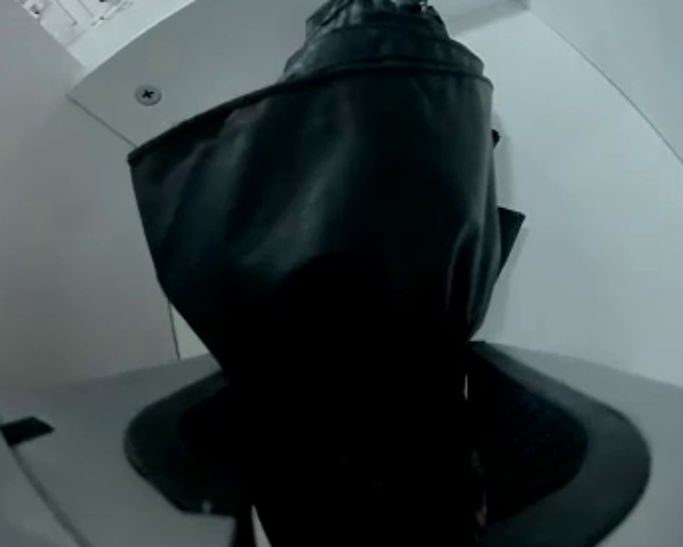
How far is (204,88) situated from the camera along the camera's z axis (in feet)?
0.498

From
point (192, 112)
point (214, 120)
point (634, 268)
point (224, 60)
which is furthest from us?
point (192, 112)

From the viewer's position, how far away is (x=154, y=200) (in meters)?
0.083

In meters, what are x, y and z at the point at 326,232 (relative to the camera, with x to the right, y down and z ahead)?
(-0.004, -0.010, 0.075)

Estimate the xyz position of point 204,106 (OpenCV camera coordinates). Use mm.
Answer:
(-89, -99, 164)

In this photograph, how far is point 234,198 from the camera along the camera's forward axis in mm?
79

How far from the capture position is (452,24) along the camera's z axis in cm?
14.5

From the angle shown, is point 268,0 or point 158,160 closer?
point 158,160

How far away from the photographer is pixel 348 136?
0.254 feet

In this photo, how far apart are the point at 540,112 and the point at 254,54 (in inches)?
6.46

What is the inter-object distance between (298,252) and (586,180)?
0.136m

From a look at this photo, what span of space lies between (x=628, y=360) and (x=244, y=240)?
0.154m

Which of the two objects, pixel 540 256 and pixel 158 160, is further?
pixel 540 256

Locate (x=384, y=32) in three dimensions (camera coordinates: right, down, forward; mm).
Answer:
(13, -80, 80)

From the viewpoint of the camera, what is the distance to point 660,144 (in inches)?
3.85

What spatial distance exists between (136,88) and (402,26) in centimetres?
15.0

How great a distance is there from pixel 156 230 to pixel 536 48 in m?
0.215

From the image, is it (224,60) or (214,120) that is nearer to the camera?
(214,120)

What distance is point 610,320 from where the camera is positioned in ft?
0.335

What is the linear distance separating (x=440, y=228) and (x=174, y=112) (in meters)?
0.175

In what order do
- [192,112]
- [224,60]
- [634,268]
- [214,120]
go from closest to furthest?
[214,120] < [634,268] < [224,60] < [192,112]

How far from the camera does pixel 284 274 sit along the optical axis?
0.254 ft

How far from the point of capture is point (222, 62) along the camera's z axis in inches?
5.52
